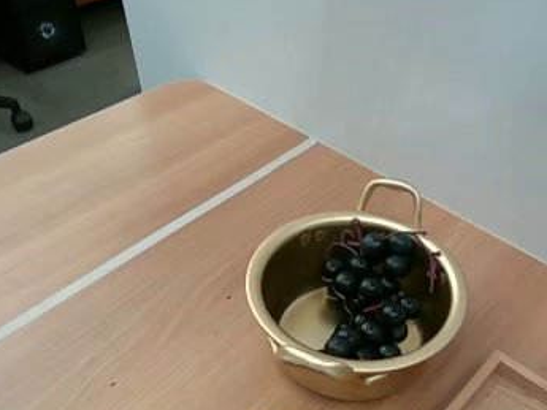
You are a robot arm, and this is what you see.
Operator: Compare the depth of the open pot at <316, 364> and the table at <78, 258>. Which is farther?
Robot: the table
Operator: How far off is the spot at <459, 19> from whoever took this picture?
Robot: 52.2 centimetres
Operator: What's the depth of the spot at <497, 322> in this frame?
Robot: 51.4 centimetres
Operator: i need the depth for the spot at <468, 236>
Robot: 60.2 centimetres
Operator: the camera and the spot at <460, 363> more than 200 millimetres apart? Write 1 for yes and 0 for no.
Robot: 1
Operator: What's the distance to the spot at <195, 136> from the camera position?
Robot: 73.9 centimetres
